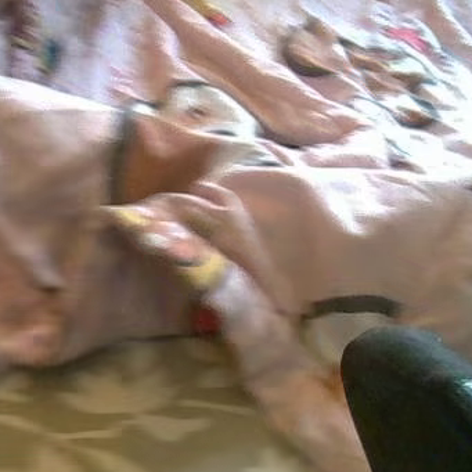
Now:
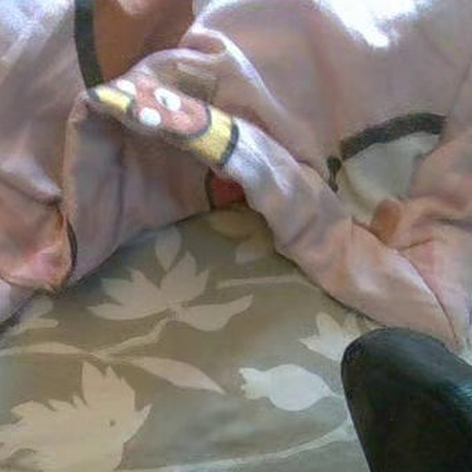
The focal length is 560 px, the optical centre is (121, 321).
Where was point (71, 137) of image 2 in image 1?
[85, 240]
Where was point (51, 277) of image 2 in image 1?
[37, 353]
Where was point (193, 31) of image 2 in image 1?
[206, 184]
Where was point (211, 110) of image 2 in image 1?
[209, 247]
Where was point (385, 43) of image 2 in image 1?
[360, 233]
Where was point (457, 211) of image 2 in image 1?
hidden
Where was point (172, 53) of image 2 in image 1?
[185, 196]
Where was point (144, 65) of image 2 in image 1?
[159, 200]
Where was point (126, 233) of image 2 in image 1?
[110, 334]
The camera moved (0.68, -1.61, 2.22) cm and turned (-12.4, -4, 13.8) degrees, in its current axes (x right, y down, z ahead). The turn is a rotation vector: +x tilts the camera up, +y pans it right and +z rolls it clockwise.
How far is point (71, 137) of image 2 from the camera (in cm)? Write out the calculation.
In image 1: (85, 240)
Lens distortion: small
Corrected for the turn = (85, 240) rotated by (12.4, 4, -13.8) degrees = (89, 119)
Parallax in x = 89 − 71 = 18 px
Pixels from centre = 89 − 121 = -32 px
Depth = (focal length × move right − pixels from centre × move ahead) / parallax = (560 × 0.68 − (-32) × 2.22) / 18 = (380.8 − (-71.04)) / 18 = 451.84 / 18 = 25.1 cm
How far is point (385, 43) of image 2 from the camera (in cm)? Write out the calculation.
In image 1: (360, 233)
Lens distortion: too large to triangulate
Estimated depth ≈ 25.2 cm
